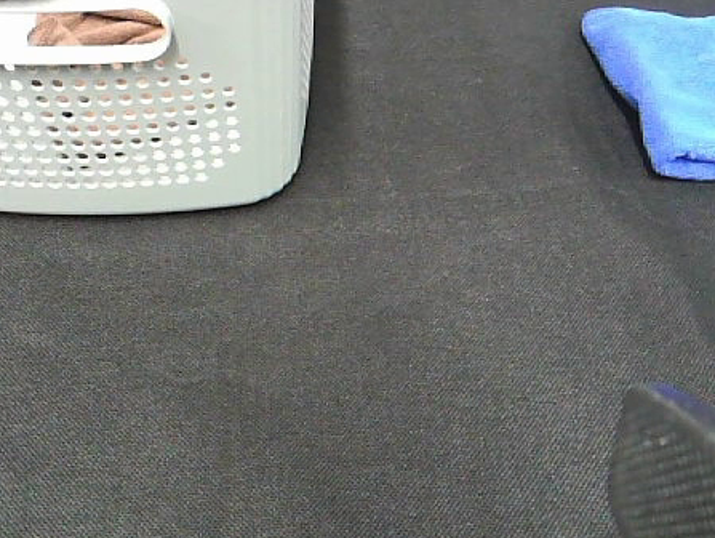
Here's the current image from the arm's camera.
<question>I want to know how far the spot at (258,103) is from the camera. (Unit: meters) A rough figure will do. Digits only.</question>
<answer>0.40</answer>
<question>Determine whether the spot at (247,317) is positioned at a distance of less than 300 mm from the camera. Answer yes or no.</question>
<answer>no</answer>
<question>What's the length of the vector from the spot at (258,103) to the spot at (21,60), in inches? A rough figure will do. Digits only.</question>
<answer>5</answer>
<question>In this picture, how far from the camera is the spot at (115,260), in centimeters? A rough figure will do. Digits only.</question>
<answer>45</answer>
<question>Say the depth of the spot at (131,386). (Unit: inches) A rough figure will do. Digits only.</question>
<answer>16</answer>
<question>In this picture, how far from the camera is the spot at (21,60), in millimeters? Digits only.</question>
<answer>358</answer>
